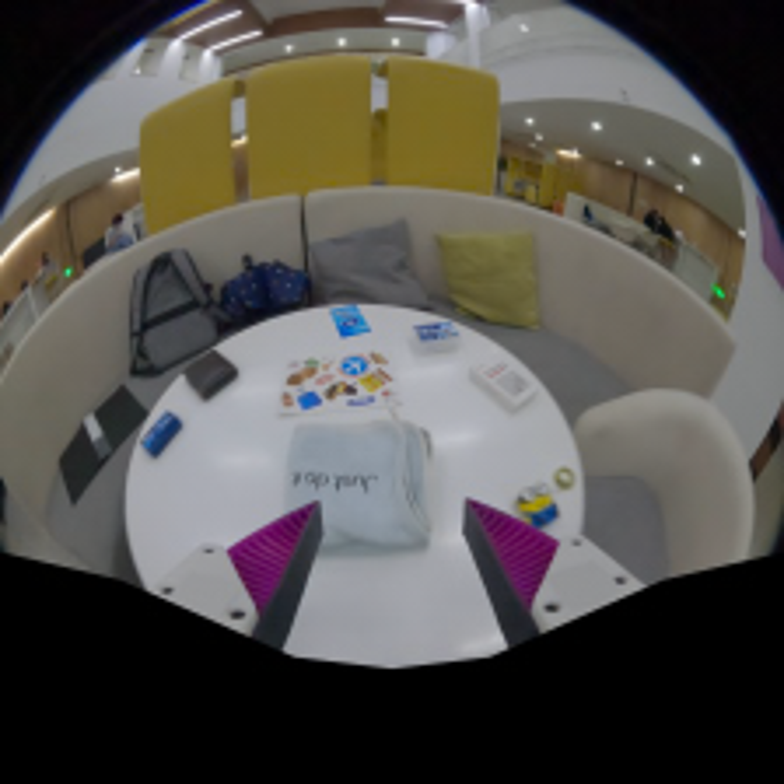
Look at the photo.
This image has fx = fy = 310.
Does the bag at column 369, row 481 fit in 20 inches of space side to side?
Answer:
yep
Depth to the yellow cushion at column 495, row 278, please.
Answer:
Around 44.1 inches.
